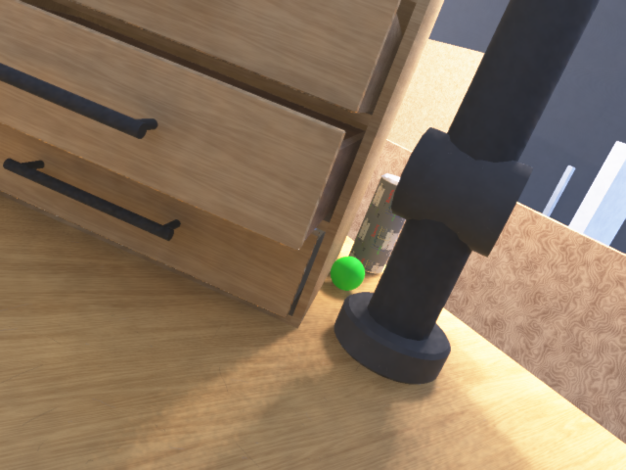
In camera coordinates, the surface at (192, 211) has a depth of 45.8 centimeters.
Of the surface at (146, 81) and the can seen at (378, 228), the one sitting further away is the can seen at (378, 228).
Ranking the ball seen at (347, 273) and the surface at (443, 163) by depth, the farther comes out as the ball seen at (347, 273).
